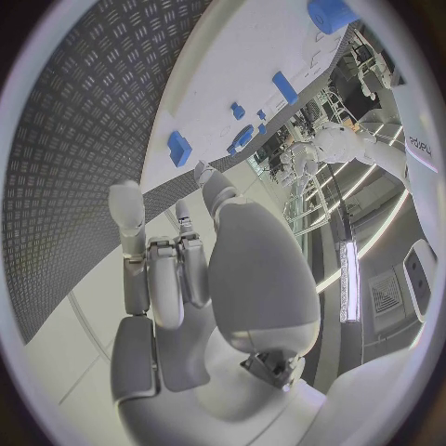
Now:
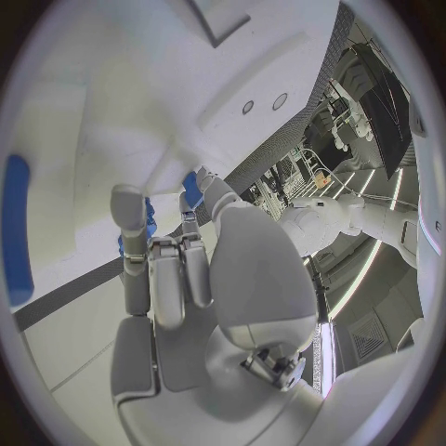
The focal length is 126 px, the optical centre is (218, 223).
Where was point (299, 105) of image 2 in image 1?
[325, 68]
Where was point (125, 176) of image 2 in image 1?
[268, 94]
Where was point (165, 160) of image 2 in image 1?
[277, 92]
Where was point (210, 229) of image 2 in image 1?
[244, 168]
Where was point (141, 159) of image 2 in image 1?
[274, 89]
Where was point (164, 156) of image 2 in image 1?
[278, 90]
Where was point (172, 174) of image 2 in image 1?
[274, 99]
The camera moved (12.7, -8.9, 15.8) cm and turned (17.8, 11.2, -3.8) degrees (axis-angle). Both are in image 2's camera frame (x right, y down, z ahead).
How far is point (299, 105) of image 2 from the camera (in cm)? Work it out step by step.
In image 1: (325, 68)
Lens distortion: too large to triangulate
Depth ≈ 14.4 cm
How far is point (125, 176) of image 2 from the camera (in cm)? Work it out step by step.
In image 1: (268, 94)
Lens distortion: too large to triangulate
Depth ≈ 7.6 cm
